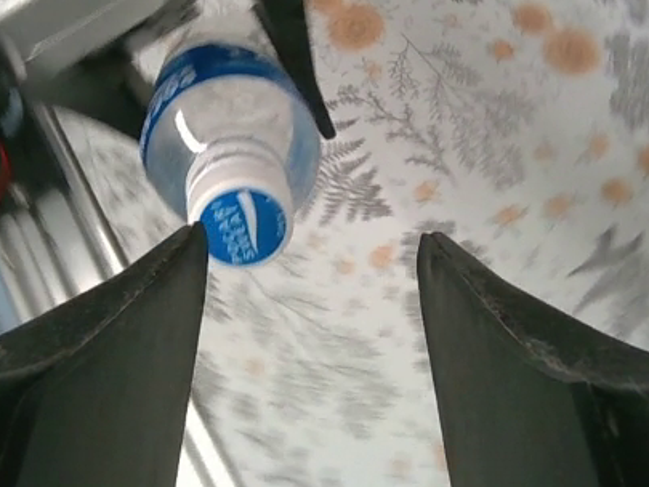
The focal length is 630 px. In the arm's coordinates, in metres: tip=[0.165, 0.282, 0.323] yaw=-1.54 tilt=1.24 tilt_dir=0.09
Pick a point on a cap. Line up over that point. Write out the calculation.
Cap: pixel (244, 223)
Spot straight below the gripper: (384, 348)
Gap right in the image ≈ -0.022 m
Gap up in the image ≈ 0.011 m
Image right, in the arm's axes = (cos(yaw), sin(yaw)) = (cos(-1.54), sin(-1.54)) = (0.031, -1.000)
Image up, in the arm's axes = (-sin(yaw), cos(yaw)) = (1.000, 0.031)
Move = gap right × image right + gap up × image up = -0.022 × (0.031, -1.000) + 0.011 × (1.000, 0.031) = (0.010, 0.022) m
Goal = tip + move = (0.165, 0.282) + (0.010, 0.022) = (0.175, 0.304) m
Length of the move = √(0.010² + 0.022²) = 0.024 m
Lined up to begin with (within 0.02 m)? 0.024 ≥ 0.02, so no
